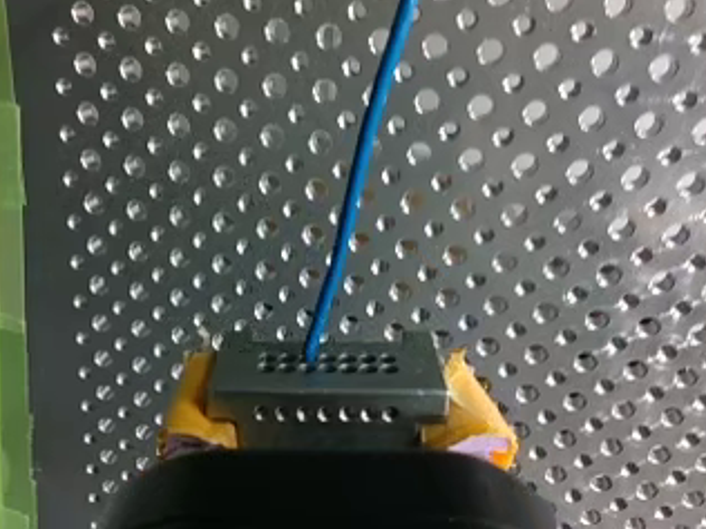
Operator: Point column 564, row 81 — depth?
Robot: 25.2 centimeters
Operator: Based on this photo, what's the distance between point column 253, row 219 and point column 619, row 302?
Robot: 15.5 centimeters
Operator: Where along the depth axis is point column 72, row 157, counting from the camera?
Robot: 28.9 centimeters
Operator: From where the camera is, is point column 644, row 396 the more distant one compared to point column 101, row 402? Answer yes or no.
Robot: No
